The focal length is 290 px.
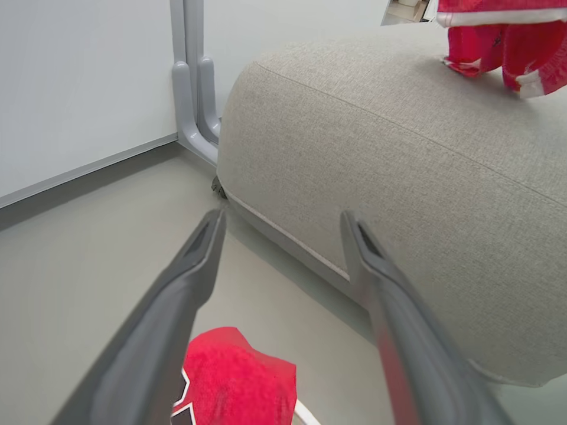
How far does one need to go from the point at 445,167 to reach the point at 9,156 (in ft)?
1.986

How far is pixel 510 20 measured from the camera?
26.8 cm

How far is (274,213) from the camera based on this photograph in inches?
17.25

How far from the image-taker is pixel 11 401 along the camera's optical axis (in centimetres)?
32.2

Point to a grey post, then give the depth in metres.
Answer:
[194, 88], 0.632 metres

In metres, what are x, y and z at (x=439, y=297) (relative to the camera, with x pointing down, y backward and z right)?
(0.096, -0.331, 0.177)

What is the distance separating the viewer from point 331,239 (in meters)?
0.389

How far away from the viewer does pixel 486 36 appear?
1.013 ft

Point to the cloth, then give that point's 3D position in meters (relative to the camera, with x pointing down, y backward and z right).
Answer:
(240,379), at (0.144, -0.248, -0.037)

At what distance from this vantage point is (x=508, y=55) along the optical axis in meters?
0.302

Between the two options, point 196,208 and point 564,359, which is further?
point 196,208

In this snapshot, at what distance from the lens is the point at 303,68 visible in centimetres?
36.2

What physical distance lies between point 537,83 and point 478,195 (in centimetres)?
15.3

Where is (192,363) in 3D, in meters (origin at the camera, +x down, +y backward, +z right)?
(0.136, -0.258, -0.082)

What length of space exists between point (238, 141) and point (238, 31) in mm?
391

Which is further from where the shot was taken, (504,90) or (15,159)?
(15,159)

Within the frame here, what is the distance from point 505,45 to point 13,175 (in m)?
0.701

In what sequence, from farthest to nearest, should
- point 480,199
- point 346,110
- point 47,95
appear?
point 47,95 > point 346,110 > point 480,199

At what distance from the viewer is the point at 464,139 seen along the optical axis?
0.950ft
